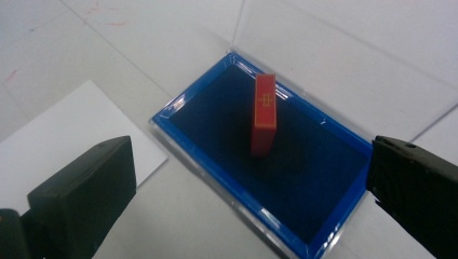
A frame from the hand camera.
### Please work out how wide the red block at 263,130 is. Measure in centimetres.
1.1

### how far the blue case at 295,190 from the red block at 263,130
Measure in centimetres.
5.0

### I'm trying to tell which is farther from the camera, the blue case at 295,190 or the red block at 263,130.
blue case

